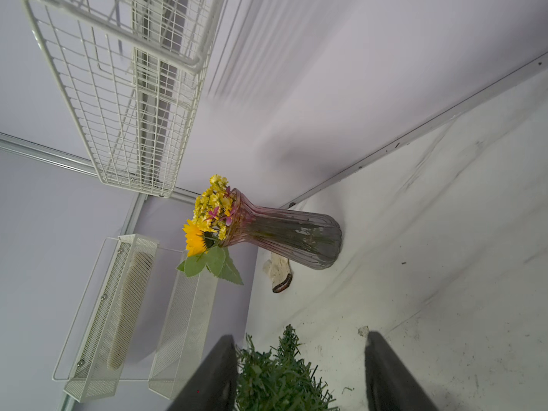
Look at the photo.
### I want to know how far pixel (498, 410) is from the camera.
about 8.7 inches

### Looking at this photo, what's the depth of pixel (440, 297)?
about 11.6 inches

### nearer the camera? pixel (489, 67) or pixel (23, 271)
pixel (489, 67)

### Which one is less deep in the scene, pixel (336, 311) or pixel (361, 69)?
pixel (361, 69)

